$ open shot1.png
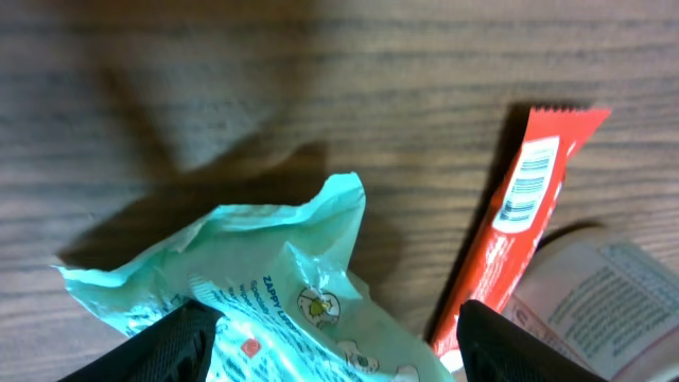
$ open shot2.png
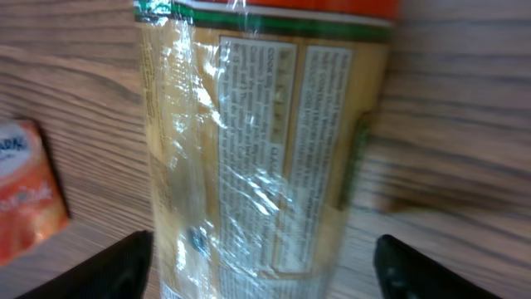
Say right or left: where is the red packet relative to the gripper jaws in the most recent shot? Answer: left
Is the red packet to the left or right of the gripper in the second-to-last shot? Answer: right
